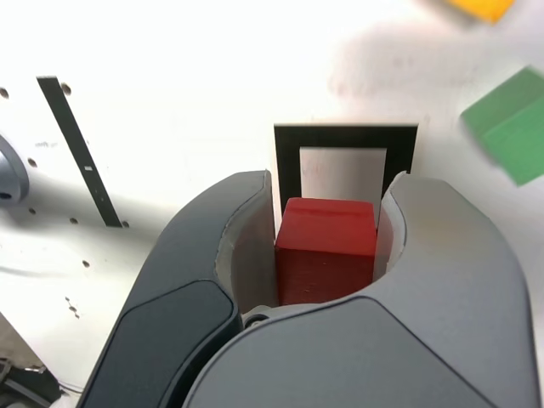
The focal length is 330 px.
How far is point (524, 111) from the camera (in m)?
0.164
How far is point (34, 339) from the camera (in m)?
0.553
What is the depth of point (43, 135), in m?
0.294
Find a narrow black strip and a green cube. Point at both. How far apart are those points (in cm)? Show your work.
Narrow black strip: pixel (49, 85), depth ≈ 26.3 cm
Green cube: pixel (505, 121), depth ≈ 16.8 cm
Difference across the image ≈ 30.1 cm
Depth difference = 26.3 - 16.8 = 9.5 cm
Distance = sqrt(difference across the image^2 + depth difference^2) = sqrt(30.1^2 + 9.5^2) = 31.6 cm
